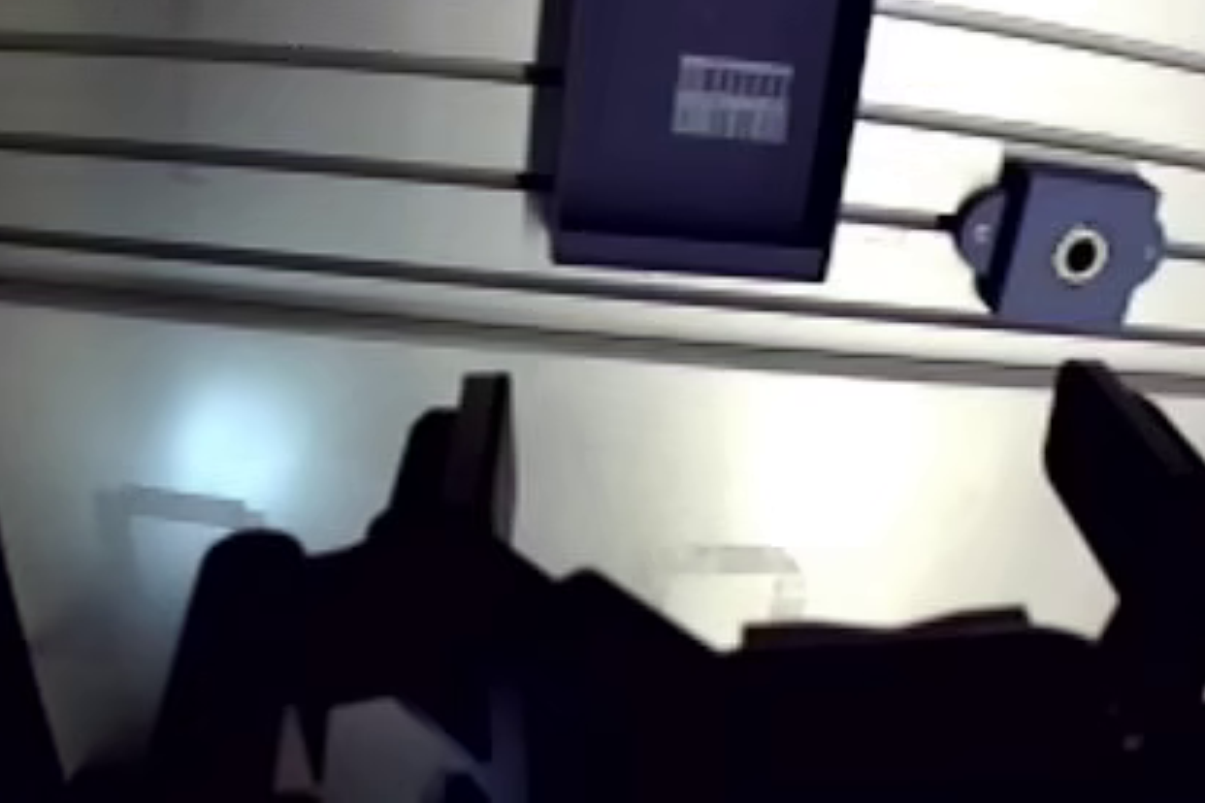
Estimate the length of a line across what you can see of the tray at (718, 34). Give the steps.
Physical size ≈ 14.0 cm
Edges: (541, 15), (862, 50)
Size in pixels = sqrt((862 - 541)^2 + (50 - 15)^2) = 323 px
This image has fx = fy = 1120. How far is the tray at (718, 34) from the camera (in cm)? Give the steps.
Distance from the camera = focal length * physical size / size in pixels = 1120 * 14.0 / 323 = 48.5 cm
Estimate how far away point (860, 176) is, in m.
0.51
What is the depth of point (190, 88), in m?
0.48
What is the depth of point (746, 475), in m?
0.56
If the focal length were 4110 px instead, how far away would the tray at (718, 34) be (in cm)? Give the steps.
Distance from the camera = focal length * physical size / size in pixels = 4110 * 14.0 / 323 = 178.1 cm
